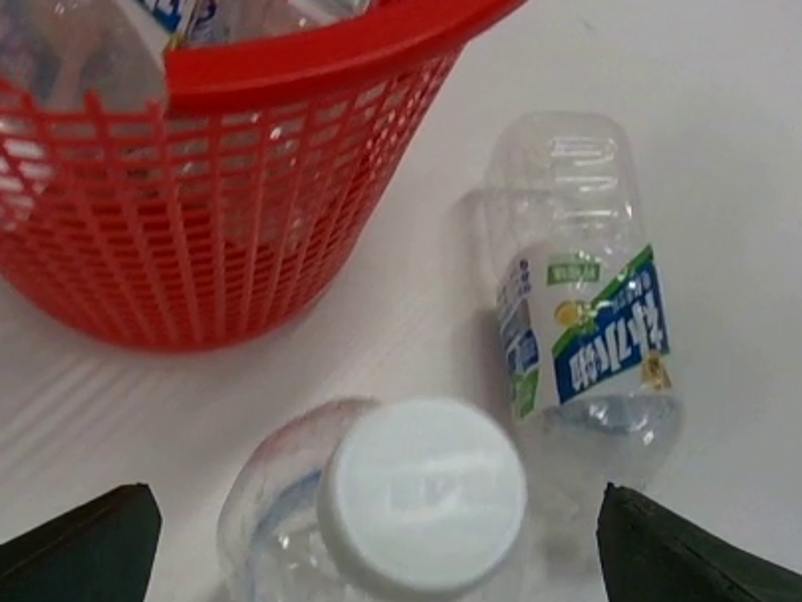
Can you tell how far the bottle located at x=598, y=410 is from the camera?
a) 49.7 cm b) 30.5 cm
b) 30.5 cm
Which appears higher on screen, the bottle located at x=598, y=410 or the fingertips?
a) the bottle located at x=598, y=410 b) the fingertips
a) the bottle located at x=598, y=410
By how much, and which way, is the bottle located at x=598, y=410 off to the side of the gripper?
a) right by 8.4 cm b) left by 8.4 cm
a) right by 8.4 cm
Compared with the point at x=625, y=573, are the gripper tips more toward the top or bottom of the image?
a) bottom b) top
b) top
